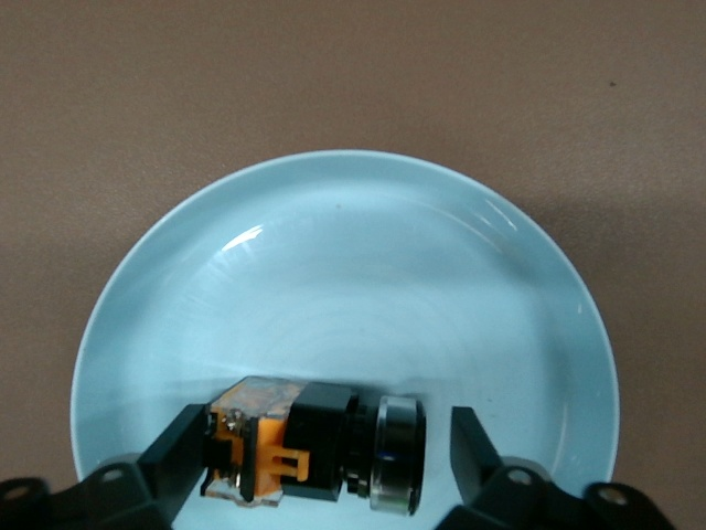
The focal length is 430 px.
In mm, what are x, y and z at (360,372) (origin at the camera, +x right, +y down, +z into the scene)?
(1, 38, 159)

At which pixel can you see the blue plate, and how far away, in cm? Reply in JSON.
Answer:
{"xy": [331, 242], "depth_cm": 15.2}

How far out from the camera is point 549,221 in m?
0.161

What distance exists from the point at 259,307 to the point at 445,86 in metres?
0.105

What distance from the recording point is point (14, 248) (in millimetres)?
156

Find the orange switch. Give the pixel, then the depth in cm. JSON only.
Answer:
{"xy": [313, 448], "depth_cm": 13.0}

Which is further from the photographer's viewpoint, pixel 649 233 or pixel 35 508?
pixel 649 233

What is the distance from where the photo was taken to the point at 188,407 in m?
0.146

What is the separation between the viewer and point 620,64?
156mm

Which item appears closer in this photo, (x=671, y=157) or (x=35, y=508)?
(x=35, y=508)

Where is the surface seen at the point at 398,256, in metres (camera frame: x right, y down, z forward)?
(0.015, -0.005, 0.154)

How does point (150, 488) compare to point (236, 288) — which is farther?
point (236, 288)

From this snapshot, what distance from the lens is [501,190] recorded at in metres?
0.160

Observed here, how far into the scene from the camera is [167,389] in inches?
6.11

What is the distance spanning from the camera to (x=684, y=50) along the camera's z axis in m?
0.156

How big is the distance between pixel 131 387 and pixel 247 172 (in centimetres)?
8.7

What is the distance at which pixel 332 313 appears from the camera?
6.16 inches

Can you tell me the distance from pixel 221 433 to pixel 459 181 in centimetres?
11.1

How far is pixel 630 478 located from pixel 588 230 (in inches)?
4.06
